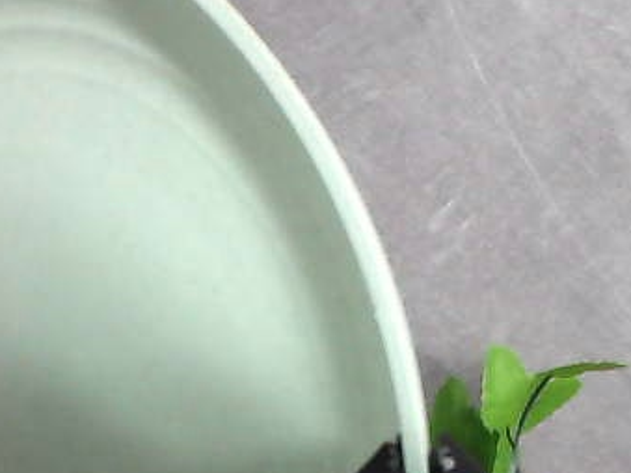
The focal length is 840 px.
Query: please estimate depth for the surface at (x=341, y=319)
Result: It's 146 mm away.
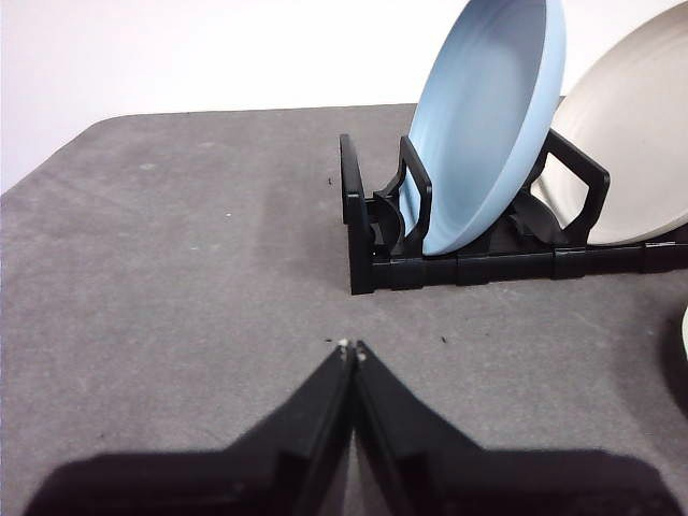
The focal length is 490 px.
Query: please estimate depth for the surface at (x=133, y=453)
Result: It's 248 mm away.
